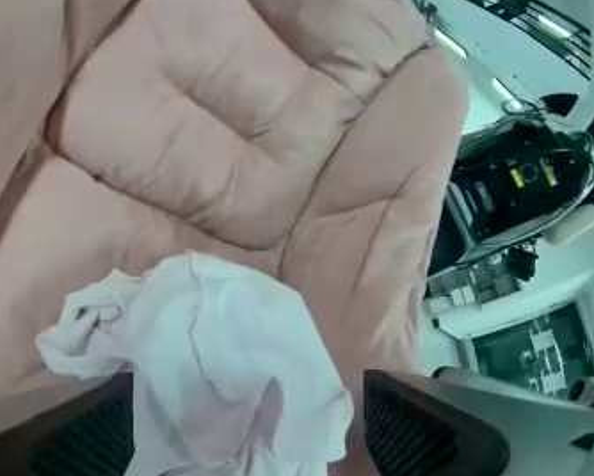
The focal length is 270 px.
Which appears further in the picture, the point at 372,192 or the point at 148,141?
the point at 372,192

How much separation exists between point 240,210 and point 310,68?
22.9 centimetres

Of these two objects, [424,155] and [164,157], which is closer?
[164,157]

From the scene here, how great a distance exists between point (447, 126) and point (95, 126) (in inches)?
19.58

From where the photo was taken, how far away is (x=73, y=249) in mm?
200

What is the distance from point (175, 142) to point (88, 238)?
0.492 ft

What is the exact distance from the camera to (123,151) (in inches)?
9.90

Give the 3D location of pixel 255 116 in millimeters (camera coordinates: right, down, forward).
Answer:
(-53, -164, 339)

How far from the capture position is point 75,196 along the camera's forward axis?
0.709 feet

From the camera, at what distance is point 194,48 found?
10.07 inches

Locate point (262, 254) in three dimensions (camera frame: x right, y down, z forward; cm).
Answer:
(-5.3, 2.6, 41.1)

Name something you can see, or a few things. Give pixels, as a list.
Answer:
- cloth [219,380]

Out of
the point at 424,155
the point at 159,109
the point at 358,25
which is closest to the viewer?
the point at 159,109

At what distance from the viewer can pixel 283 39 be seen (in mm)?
317

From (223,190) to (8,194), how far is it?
246 millimetres

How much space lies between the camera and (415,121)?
40.0 centimetres

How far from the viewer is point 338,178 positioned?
1.338ft

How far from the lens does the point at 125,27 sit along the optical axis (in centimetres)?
19.9
